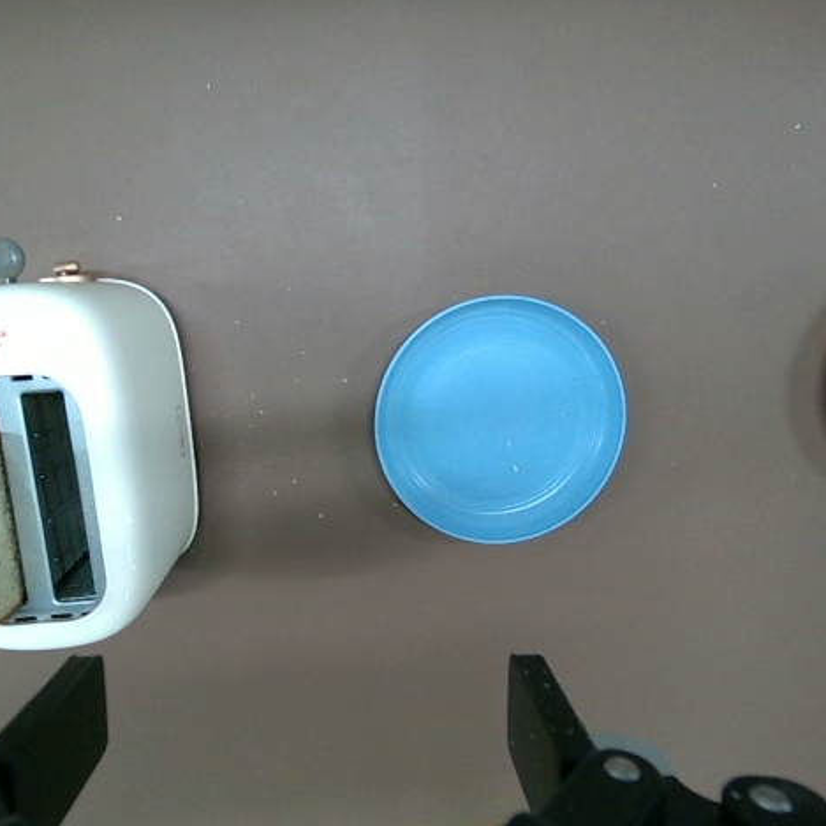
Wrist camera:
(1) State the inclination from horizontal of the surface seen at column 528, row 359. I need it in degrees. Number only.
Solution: 4
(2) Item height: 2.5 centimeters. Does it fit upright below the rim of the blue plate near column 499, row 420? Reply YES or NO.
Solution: NO
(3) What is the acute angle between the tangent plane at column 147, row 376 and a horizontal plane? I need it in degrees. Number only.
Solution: 89
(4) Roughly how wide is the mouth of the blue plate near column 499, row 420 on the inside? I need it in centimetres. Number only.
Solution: 18.7
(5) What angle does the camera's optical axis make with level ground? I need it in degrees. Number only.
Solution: 78
